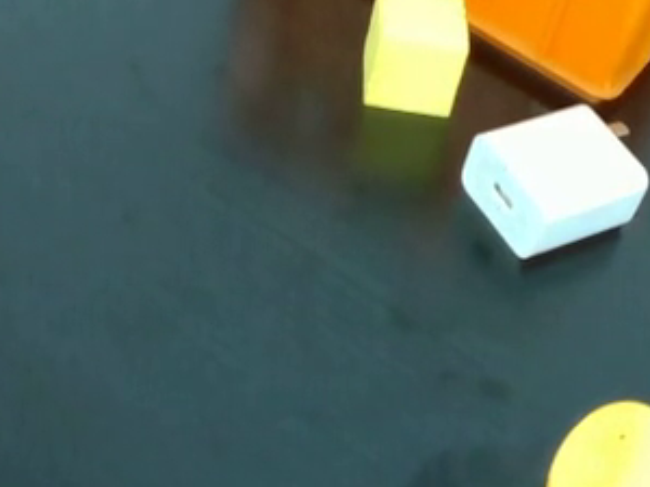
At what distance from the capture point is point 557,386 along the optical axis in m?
0.44

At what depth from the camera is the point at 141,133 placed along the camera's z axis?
1.589 feet

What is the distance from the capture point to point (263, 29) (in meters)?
0.53

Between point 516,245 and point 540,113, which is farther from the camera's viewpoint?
point 540,113

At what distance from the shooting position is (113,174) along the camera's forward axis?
1.537 ft

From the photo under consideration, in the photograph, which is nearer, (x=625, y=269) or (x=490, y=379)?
(x=490, y=379)

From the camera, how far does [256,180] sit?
479 millimetres

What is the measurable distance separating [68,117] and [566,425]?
8.21 inches

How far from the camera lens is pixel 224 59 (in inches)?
20.41

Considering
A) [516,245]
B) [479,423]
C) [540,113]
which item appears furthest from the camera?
[540,113]

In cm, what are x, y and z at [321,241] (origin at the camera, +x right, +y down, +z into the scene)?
(-0.1, -0.1, 46.5)

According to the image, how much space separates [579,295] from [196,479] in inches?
6.27

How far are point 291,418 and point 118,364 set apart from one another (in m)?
0.06

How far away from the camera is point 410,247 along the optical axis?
46.9 centimetres

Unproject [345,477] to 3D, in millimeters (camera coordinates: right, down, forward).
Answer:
(6, 72, 402)

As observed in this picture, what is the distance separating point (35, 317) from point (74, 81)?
0.365 ft

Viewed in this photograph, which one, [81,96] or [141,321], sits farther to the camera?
[81,96]

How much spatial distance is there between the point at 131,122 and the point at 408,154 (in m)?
0.10

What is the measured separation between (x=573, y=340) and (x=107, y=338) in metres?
0.16

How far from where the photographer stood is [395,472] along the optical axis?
0.41m

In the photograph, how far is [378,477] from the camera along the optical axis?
0.40 metres

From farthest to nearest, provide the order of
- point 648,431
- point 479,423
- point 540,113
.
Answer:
point 540,113 > point 479,423 > point 648,431

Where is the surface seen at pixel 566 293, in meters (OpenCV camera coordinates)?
(0.087, 0.018, 0.468)
